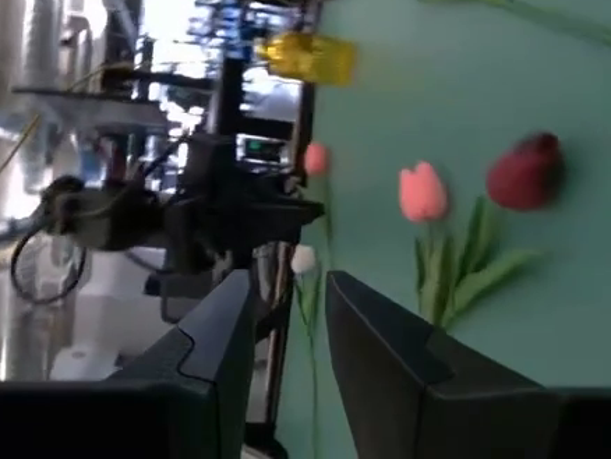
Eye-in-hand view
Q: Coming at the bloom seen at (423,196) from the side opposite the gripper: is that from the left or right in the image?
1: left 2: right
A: 2
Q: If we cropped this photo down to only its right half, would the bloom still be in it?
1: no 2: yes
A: 2
